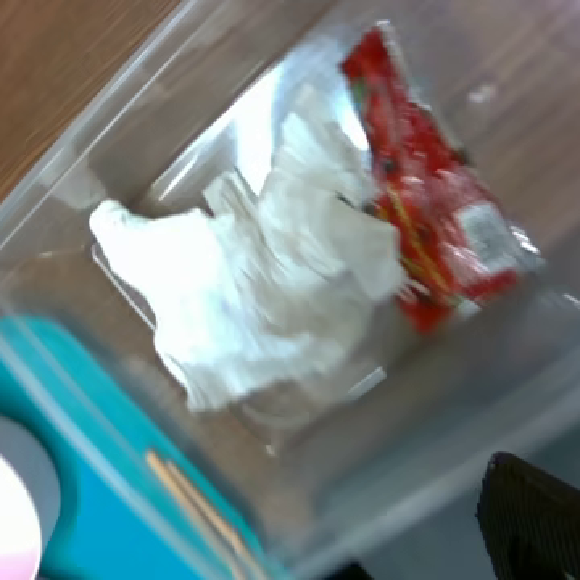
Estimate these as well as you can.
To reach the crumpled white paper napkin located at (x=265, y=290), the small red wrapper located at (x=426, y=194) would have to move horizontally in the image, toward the left.
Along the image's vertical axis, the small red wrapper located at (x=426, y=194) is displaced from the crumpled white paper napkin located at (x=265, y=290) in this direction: up.
